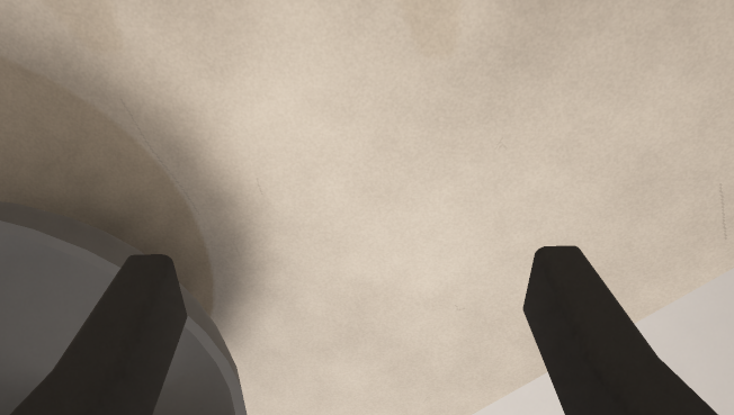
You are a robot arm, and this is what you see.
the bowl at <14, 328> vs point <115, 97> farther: The bowl at <14, 328>
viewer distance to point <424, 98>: 12.3 centimetres
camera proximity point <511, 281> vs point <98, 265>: Point <98, 265>
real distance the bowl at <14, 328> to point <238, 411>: 8.0 centimetres
